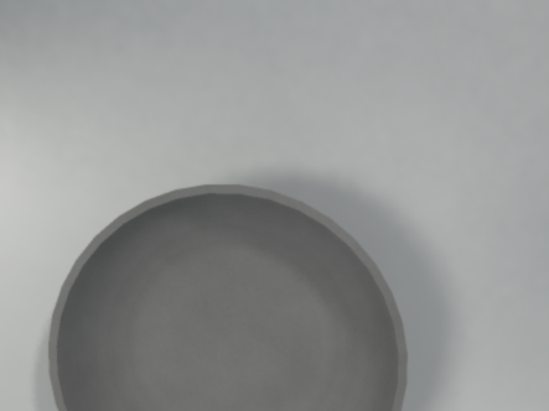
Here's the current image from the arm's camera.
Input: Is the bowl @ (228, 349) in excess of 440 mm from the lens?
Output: No
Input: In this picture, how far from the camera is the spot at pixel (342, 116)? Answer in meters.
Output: 0.261 m
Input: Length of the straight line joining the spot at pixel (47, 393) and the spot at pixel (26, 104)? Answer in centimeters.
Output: 11.1 cm
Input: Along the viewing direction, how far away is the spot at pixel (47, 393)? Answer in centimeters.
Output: 27.9 cm
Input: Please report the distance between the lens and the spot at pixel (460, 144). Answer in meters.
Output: 0.259 m
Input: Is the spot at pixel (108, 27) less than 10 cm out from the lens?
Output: No
